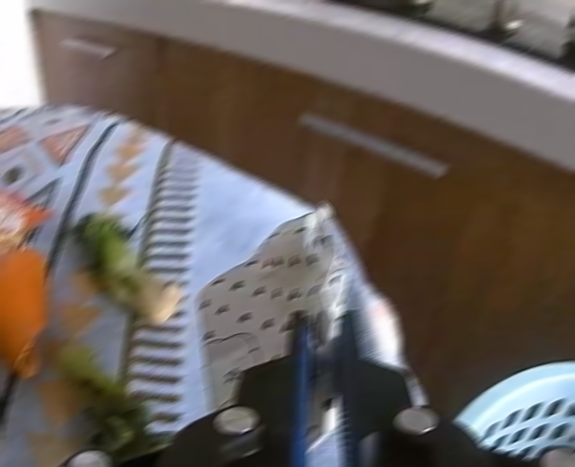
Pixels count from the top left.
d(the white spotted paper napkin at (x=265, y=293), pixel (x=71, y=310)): 140 millimeters
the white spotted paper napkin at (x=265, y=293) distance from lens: 156 millimeters
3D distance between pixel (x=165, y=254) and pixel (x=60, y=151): 156 millimeters
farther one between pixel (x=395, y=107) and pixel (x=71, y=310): pixel (x=395, y=107)
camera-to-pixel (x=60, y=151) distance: 353 millimeters
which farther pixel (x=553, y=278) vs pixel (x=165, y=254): pixel (x=553, y=278)
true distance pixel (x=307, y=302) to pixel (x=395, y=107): 274 millimeters
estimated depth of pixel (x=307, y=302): 136 millimeters
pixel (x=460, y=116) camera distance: 327 millimeters
